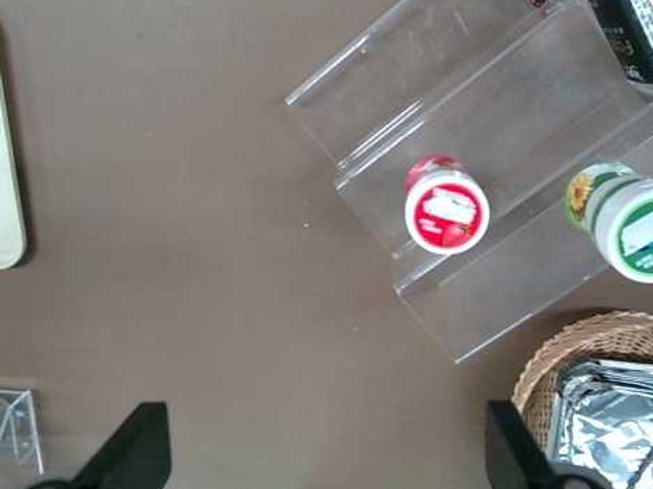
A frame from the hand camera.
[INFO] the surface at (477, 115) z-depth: 48.6 cm
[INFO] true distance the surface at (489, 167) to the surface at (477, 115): 5.1 cm
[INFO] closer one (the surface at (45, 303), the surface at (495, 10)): the surface at (495, 10)
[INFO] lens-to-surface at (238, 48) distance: 49.2 cm
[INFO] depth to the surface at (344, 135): 50.7 cm
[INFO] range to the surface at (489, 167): 50.0 cm
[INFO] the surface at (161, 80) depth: 51.0 cm
